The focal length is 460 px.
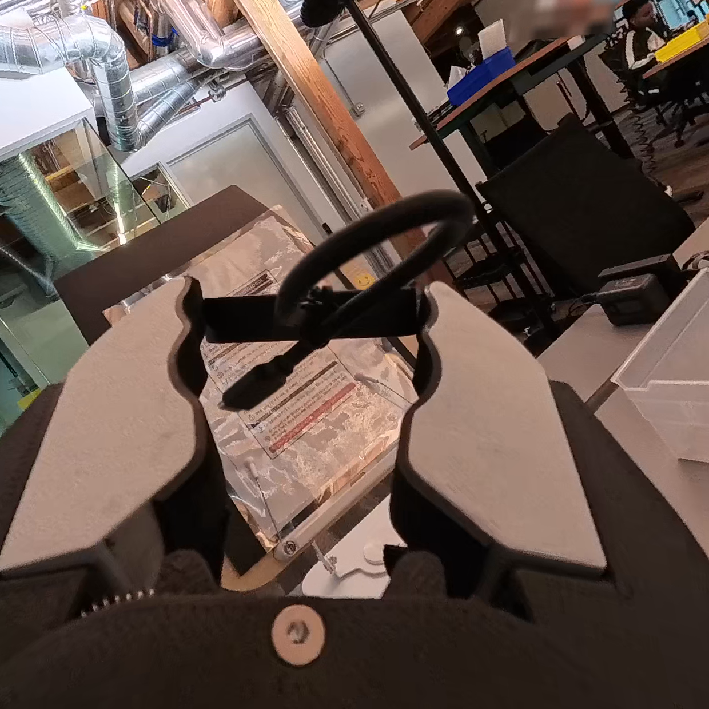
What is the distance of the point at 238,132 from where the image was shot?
4050mm

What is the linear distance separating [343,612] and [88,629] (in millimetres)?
28

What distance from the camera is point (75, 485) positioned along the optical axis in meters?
0.07

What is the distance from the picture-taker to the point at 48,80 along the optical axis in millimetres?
2246

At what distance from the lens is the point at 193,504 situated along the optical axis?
2.79 inches

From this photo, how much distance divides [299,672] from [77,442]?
0.05 metres

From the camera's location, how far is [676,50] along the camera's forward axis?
349.0 cm

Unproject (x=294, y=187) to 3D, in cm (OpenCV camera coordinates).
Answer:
(-61.0, -162.8, 425.4)

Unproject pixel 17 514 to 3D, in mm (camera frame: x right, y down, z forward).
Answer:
(-49, 23, 64)

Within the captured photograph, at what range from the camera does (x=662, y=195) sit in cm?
120.2

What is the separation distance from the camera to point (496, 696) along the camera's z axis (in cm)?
5.0

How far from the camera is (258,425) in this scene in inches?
19.28

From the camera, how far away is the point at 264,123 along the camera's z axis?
4.08 metres

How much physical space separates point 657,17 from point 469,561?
18.005 ft

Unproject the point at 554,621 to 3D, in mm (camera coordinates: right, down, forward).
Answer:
(23, 31, 60)

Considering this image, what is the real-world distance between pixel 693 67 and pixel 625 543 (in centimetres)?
511.8

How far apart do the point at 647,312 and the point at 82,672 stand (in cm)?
80.5

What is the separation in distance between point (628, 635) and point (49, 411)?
91 millimetres
